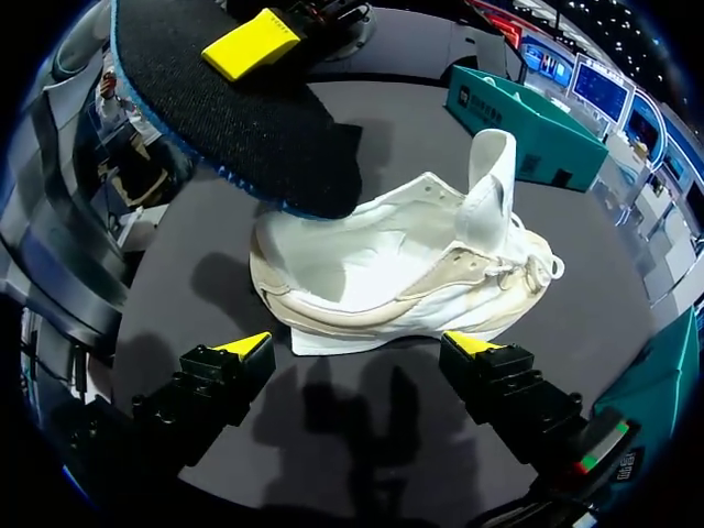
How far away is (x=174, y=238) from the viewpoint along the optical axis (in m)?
0.270

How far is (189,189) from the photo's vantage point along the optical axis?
0.333 m

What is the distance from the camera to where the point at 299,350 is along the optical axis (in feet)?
0.588

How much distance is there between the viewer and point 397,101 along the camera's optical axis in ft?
1.811

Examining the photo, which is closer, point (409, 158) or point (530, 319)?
point (530, 319)

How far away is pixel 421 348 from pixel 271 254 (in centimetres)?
15.5

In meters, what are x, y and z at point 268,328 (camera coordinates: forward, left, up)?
(0.204, 0.084, -0.072)

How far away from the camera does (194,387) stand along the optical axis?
0.051 metres

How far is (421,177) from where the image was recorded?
144 millimetres

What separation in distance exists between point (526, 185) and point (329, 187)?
0.424 metres

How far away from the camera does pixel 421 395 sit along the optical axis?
0.167 m

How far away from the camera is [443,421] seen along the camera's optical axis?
0.496ft

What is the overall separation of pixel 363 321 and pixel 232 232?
0.227 m

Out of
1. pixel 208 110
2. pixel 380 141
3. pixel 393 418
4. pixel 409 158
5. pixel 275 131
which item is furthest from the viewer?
pixel 380 141

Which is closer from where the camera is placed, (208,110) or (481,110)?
(208,110)

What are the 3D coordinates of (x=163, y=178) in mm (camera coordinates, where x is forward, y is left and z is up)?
(1151, 1352, 519)

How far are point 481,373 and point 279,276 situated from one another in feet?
0.340

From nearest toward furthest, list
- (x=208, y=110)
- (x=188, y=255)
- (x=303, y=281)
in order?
(x=208, y=110) < (x=303, y=281) < (x=188, y=255)

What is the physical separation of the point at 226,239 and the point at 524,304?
339 mm

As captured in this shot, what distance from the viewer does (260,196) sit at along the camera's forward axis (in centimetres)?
6.8

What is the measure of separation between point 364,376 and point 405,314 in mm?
87

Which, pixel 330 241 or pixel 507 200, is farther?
pixel 330 241

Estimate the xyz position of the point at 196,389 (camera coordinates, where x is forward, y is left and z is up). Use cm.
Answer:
(5.1, 5.0, -4.3)
